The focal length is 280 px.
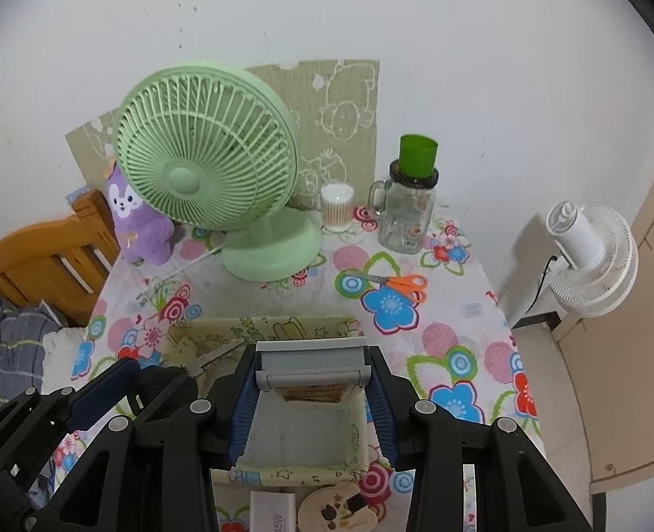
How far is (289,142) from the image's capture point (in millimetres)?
244

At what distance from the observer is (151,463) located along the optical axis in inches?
2.23

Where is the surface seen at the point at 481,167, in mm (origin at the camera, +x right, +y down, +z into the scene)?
(324, -210, 500)

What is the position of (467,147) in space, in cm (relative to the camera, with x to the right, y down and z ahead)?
(27.6, -23.5, 46.8)

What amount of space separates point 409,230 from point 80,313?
1008 mm

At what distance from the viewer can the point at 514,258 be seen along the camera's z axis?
2.361 ft

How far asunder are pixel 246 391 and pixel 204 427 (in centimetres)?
2.3

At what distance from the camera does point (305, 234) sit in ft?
1.533

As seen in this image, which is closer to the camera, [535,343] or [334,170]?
[334,170]

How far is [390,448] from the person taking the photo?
0.067 meters

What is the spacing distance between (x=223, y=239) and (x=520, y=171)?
2.157 feet

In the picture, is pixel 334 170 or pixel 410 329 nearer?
pixel 410 329

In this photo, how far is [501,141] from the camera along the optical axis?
0.453 metres

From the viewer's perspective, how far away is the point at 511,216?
600 millimetres

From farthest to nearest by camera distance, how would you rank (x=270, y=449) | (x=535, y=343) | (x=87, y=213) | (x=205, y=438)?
(x=535, y=343), (x=87, y=213), (x=270, y=449), (x=205, y=438)

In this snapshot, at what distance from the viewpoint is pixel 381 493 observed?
0.736 ft

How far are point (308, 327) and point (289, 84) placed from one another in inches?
14.31

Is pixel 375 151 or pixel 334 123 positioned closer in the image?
pixel 334 123

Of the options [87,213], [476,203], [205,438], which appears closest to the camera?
[205,438]

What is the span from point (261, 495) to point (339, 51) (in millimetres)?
580

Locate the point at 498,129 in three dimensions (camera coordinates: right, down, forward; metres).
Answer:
(0.340, -0.273, 0.434)

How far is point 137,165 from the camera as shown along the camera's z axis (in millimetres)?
239

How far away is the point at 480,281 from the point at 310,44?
0.458 meters
